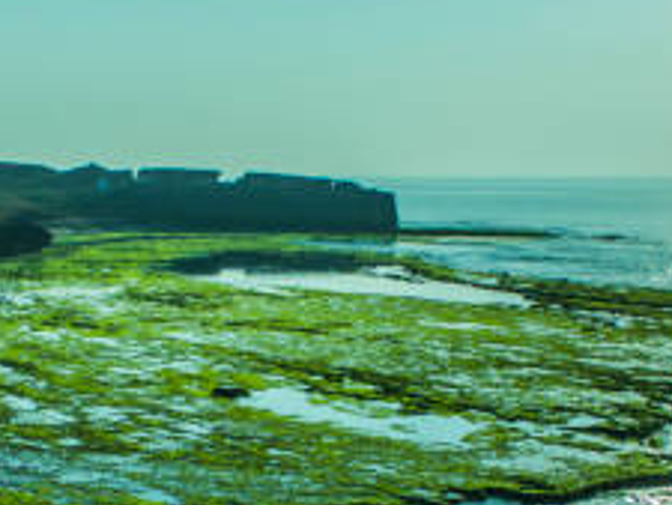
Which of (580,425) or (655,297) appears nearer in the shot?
(580,425)

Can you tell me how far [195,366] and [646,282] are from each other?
48.7 meters

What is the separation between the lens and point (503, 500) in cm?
2324

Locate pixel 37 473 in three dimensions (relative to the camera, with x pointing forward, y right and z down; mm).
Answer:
(23324, -6441, 4755)

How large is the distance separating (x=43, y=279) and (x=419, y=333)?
98.9ft

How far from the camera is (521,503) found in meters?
23.1

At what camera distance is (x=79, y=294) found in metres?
60.4

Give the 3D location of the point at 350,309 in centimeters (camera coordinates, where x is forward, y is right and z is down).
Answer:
(5612, 68, 289)

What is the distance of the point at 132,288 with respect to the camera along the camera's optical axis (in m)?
64.3

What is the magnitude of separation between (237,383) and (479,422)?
26.7ft

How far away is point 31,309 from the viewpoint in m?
52.6

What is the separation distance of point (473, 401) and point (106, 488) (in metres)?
13.7

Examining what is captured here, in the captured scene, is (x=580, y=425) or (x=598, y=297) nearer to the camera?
(x=580, y=425)

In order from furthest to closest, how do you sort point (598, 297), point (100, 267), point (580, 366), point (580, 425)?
point (100, 267)
point (598, 297)
point (580, 366)
point (580, 425)

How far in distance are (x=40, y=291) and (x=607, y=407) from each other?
3728cm

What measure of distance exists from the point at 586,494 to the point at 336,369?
605 inches

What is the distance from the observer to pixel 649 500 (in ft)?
77.7

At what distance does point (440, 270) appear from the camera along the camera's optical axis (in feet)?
267

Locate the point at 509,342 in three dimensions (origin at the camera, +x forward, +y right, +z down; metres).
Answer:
(45.51, 6.83, 3.65)

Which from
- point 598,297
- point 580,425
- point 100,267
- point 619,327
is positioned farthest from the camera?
point 100,267

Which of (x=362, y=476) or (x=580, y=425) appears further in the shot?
(x=580, y=425)

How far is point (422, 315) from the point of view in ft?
177

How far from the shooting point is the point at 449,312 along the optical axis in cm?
5511
